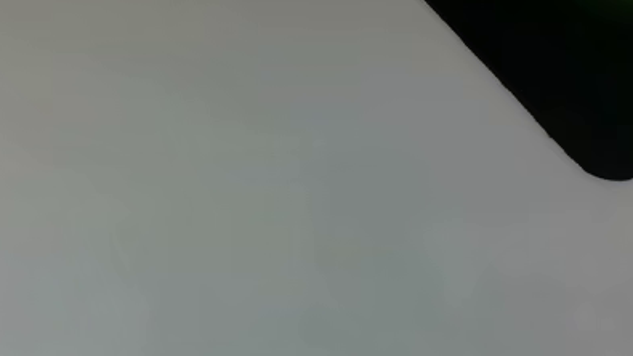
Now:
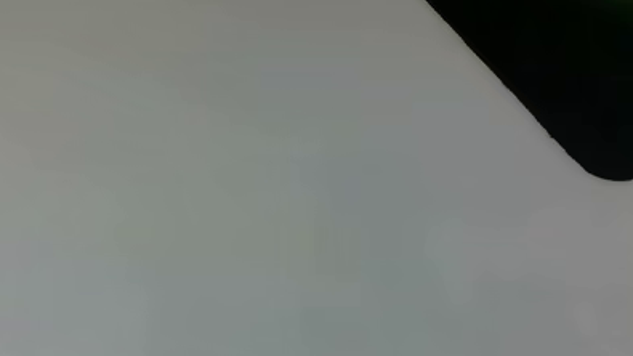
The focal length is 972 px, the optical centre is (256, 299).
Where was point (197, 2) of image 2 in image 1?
[196, 1]
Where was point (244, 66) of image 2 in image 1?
[243, 65]
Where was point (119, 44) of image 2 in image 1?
[118, 43]
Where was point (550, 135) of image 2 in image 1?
[549, 135]
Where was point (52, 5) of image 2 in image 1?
[50, 4]
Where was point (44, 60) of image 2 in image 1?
[42, 59]
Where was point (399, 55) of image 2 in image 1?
[398, 54]
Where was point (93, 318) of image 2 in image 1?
[92, 318]
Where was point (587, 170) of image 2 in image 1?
[586, 170]
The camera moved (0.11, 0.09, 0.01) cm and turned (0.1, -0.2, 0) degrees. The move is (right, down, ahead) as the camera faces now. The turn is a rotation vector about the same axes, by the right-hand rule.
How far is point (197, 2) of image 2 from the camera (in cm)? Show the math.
Same point in image 1: (196, 1)
Lens distortion: small
Without the rotation = (196, 1) rotated by (-0.1, 0.2, 0) degrees = (199, 3)
Parallax in x = 199 − 197 = 2 px, too small to triangulate
Depth by eye ≈ 52.0 cm
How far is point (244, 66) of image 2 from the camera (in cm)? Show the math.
Same point in image 1: (243, 65)
Lens distortion: small
Without the rotation = (243, 65) rotated by (-0.1, 0.2, 0) degrees = (246, 67)
Parallax in x = 246 − 244 = 2 px, too small to triangulate
Depth by eye ≈ 49.3 cm
